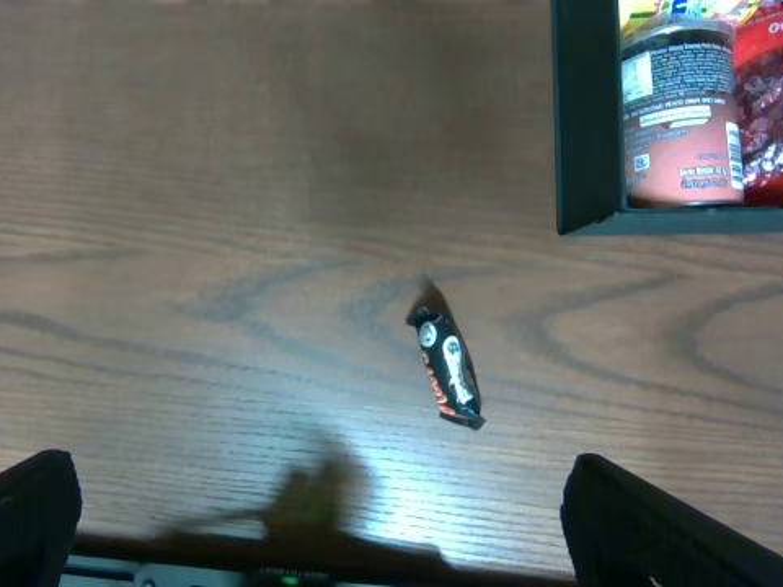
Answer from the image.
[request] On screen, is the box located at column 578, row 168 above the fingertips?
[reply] yes
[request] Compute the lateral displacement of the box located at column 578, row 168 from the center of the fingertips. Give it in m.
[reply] right: 0.159 m
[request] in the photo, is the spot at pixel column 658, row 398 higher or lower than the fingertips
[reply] higher
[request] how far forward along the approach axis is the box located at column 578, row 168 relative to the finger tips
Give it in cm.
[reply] around 24.8 cm
